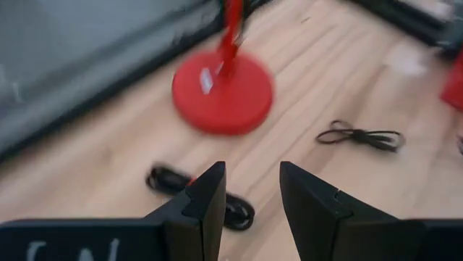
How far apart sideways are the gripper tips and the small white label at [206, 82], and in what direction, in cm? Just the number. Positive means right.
-4.9

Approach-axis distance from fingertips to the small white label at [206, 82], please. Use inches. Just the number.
9.5

